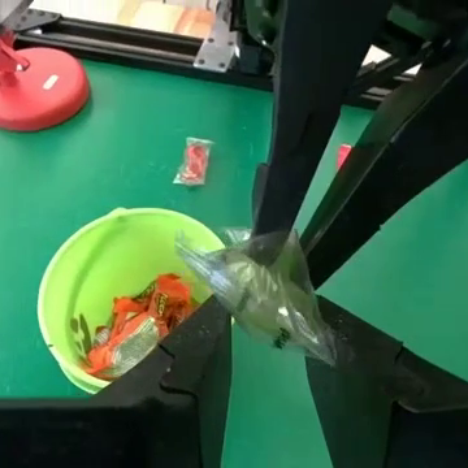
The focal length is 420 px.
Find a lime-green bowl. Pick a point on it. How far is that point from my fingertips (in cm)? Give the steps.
Where the fingertips would meet: pixel (269, 311), depth ≈ 11.0 cm
Lime-green bowl: pixel (115, 255), depth ≈ 37.3 cm
Forward = object depth - fingertip depth = 37.3 - 11.0 = 26.3 cm
Right of the fingertips ≈ -11.2 cm
Down from the fingertips ≈ -0.4 cm
Total distance = sqrt(forward^2 + right^2 + down^2) = sqrt(26.3^2 + (-11.2)^2 + (-0.4)^2) = 28.6 cm
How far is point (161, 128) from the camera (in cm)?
56.3
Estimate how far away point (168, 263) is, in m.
0.398
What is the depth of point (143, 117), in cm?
57.2
